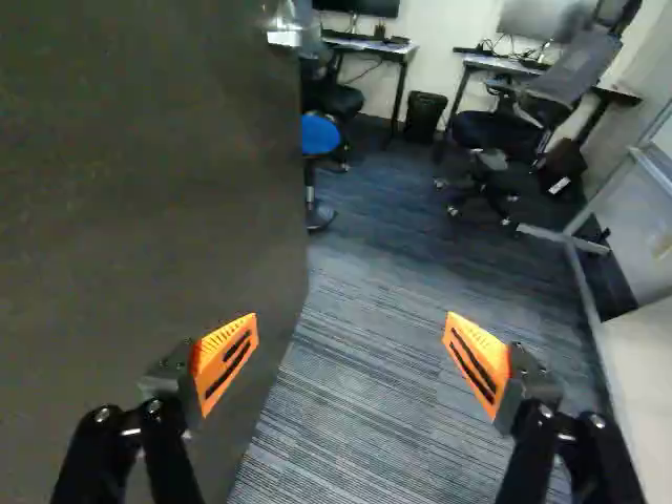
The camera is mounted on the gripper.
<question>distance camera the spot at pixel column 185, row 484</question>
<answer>About 7.7cm.</answer>
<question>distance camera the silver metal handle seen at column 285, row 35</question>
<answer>About 43.1cm.</answer>
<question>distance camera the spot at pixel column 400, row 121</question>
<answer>About 276.0cm.</answer>
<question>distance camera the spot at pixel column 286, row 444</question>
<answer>About 86.5cm.</answer>
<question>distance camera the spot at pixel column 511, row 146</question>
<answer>About 146.3cm.</answer>
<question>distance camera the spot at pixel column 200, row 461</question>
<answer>About 54.6cm.</answer>
